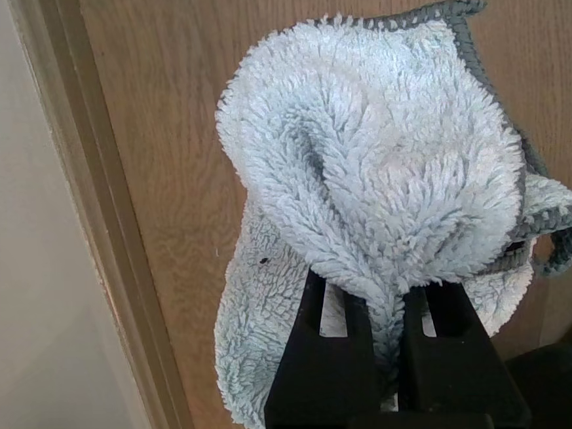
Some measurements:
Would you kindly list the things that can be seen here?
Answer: There is a fluffy cloth with grey edging, a black gripper, a brown wood-grain surface with a border strip, and a plain grey area.
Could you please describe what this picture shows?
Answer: A black gripper is holding a fluffy, pale blue-white cloth with grey edging over a brown wood-grain surface.
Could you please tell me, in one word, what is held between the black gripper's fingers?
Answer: Cloth
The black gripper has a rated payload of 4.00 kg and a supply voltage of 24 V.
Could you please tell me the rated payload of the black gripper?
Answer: 4.00 kg
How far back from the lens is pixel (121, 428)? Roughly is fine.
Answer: about 0.52 m
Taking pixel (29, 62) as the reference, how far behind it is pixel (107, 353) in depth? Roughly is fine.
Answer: about 0.11 m
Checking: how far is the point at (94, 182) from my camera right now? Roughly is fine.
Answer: about 0.45 m
